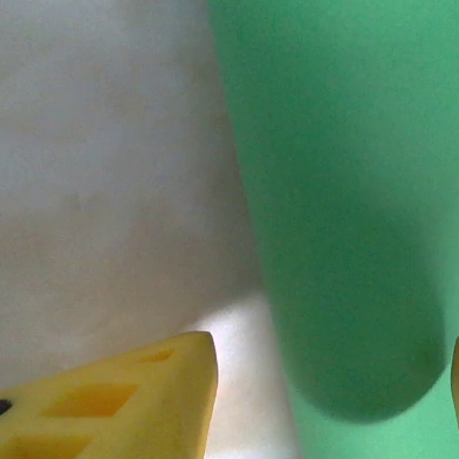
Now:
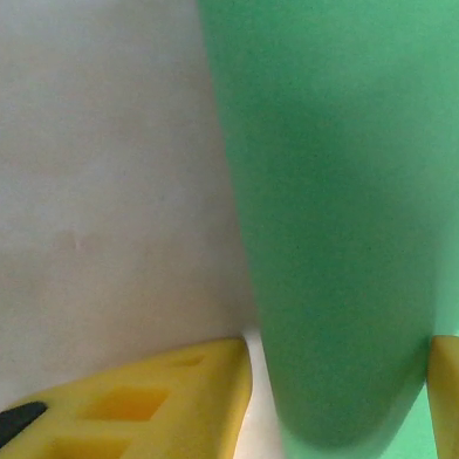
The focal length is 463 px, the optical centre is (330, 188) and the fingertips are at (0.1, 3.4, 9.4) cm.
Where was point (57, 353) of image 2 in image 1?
[61, 310]
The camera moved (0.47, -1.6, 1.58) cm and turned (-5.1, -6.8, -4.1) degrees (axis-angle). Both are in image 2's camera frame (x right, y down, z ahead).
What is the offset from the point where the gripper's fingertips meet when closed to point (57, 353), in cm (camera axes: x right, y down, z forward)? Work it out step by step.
Same point in image 1: (61, 310)
Lens distortion: small
With the camera's turn undone = (61, 310) rotated by (5.1, 6.8, 4.1) degrees = (128, 245)
Disparity in y = 245 - 353 = -108 px
Pixels from centre = 245 - 188 = 57 px
Depth = (focal length × move down - pixels from centre × move ahead) / disparity = (463 × (-1.6) - 57 × 1.58) / (-108) = (-740.8 - 90.06) / (-108) = -830.86 / (-108) = 7.7 cm
Right of the camera = (x - centre x) × depth / focal length = (57 - 330) × 7.7 / 463 = -4.5 cm
Down from the camera = (y - centre y) × depth / focal length = (353 - 188) × 7.7 / 463 = 2.7 cm
From the fingertips = (right, down, depth) - fingertips = (-4.5, 2.7, 7.7) - (0.1, 3.4, 9.4) = (-4.6, -0.7, -1.7) cm
Is that point where the fingertips would close? maybe
